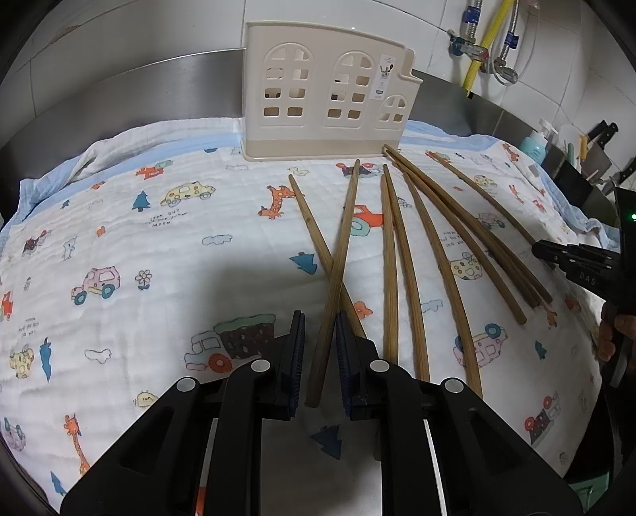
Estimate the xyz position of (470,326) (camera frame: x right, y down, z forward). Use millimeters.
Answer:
(103, 48, 140)

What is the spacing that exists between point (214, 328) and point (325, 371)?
63 millimetres

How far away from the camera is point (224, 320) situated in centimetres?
12.3

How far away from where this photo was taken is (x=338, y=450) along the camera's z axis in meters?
0.09

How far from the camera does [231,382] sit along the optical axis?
6.5 cm

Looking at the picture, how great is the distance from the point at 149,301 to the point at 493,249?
0.28 meters

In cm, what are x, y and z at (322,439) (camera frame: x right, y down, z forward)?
(0.1, 8.6, 9.1)

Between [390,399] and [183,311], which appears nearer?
[390,399]

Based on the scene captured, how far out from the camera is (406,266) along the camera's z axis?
0.534 ft

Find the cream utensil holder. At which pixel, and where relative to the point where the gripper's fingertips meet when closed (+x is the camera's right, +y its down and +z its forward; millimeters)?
(329, 87), offset (9, -191, 56)

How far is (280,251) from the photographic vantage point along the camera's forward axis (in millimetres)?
159

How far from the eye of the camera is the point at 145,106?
199mm

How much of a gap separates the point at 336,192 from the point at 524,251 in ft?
0.74

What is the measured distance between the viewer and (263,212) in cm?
18.1

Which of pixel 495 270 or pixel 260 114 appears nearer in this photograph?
pixel 495 270

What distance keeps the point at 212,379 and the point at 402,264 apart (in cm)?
14.1

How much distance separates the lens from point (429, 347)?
0.13 metres

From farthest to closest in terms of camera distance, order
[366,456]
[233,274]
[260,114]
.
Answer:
[260,114], [233,274], [366,456]
